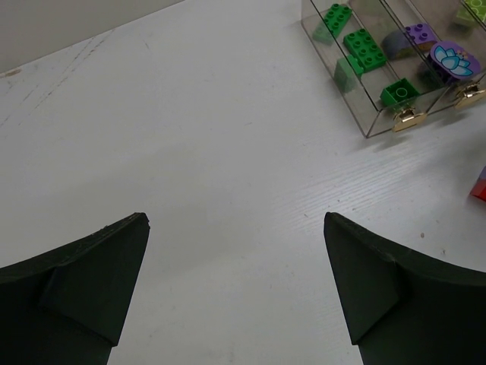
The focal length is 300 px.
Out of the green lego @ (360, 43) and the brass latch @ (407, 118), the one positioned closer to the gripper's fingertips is the brass latch.
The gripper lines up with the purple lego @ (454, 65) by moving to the right.
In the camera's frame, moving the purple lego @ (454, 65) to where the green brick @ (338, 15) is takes 12.0 cm left, 10.0 cm up and 6.9 cm forward.
